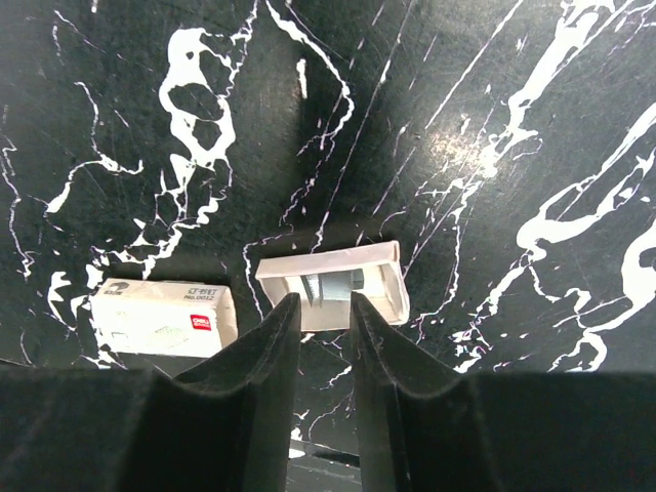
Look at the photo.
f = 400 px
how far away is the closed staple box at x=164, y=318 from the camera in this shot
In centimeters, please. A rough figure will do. approximately 16cm
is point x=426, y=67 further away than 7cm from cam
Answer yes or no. yes
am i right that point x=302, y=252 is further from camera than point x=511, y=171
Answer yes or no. yes
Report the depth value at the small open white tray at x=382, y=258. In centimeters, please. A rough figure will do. approximately 14cm
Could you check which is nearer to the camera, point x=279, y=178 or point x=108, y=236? point x=279, y=178
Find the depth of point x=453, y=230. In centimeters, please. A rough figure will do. approximately 15cm
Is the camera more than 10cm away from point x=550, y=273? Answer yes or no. yes
